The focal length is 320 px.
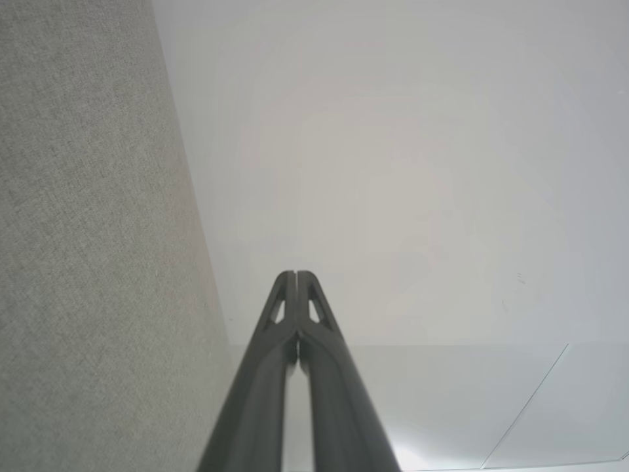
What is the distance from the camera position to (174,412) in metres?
0.296

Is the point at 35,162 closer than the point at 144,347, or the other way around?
the point at 35,162

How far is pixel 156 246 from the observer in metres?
0.280

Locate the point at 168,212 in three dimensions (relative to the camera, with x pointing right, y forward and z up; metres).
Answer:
(-0.144, 0.310, 0.023)

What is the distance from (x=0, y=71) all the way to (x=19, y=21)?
0.030 meters

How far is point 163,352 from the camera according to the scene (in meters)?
0.280

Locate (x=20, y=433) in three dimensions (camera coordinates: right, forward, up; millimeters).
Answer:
(-138, 134, -93)

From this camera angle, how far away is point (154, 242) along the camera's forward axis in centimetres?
27.5

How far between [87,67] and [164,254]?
6.33 inches

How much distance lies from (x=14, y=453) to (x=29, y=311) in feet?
0.214

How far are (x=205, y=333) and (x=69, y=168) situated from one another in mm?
297

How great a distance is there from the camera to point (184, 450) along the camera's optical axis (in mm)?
319

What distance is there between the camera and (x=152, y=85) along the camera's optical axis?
0.967 feet

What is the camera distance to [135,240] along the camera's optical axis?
0.242 m

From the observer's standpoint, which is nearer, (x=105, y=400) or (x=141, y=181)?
(x=105, y=400)

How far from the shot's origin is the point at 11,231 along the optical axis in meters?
0.136

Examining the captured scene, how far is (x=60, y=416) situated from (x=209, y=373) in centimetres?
27.6

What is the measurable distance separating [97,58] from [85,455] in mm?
249

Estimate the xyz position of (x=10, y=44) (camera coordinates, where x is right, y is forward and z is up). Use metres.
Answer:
(-0.139, 0.137, 0.089)

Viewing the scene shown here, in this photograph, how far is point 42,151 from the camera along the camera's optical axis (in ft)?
0.505

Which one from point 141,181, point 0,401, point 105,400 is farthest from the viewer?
point 141,181

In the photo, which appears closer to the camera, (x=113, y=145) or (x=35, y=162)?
(x=35, y=162)

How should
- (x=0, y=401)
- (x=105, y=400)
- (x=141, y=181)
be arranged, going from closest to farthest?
(x=0, y=401) → (x=105, y=400) → (x=141, y=181)
